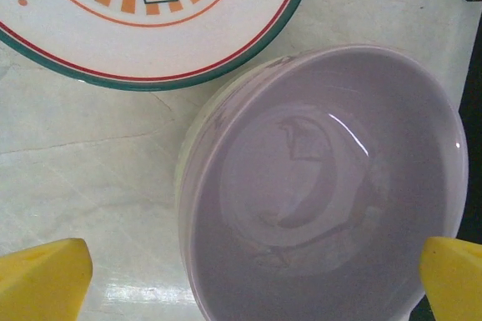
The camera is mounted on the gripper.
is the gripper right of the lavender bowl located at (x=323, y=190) No
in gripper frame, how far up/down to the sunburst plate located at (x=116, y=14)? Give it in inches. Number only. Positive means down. -2.0
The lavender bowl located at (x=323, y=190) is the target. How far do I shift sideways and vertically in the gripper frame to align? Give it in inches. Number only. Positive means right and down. [1.9, 2.3]
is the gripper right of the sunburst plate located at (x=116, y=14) Yes
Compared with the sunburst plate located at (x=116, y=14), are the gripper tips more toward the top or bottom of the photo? Bottom
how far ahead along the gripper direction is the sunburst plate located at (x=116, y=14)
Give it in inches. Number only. 4.9
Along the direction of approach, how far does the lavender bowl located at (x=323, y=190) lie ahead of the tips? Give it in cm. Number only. 11.1
